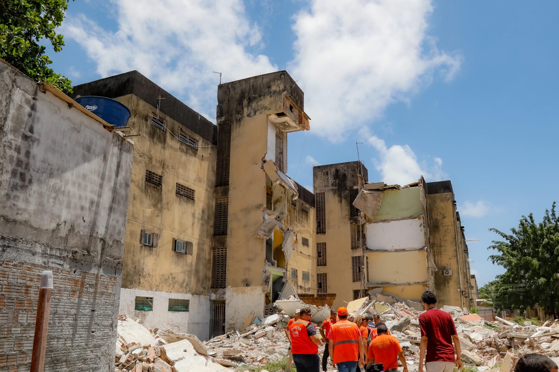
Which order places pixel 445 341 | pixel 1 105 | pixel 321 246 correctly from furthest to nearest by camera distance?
1. pixel 321 246
2. pixel 1 105
3. pixel 445 341

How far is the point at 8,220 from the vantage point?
6.80 metres

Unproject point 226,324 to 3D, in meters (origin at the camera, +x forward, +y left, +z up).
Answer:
(20.57, 2.40, -6.24)

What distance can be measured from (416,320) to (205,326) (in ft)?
29.7

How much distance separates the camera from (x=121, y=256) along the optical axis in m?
9.38

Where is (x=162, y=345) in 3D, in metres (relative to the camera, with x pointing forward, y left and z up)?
(11.50, 2.95, -4.03)

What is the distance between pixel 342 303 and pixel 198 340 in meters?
21.0

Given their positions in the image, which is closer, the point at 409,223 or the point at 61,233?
the point at 61,233

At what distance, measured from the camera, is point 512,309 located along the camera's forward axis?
30.8 metres

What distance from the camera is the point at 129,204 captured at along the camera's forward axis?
16.6 meters

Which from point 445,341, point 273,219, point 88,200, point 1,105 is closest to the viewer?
point 445,341

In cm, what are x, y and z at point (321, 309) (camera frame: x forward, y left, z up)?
(1747, -161, -471)

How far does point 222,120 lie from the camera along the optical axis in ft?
76.3

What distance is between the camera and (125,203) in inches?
378

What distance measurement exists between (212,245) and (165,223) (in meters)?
3.68

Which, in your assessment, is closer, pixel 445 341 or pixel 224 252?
pixel 445 341

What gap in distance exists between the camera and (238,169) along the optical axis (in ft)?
72.5

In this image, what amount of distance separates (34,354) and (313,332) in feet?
11.7

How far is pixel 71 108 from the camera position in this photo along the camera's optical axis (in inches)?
325

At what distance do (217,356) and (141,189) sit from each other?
722cm

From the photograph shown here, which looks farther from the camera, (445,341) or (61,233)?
(61,233)

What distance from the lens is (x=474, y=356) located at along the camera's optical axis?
11.7 m

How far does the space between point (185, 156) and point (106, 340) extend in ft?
40.4
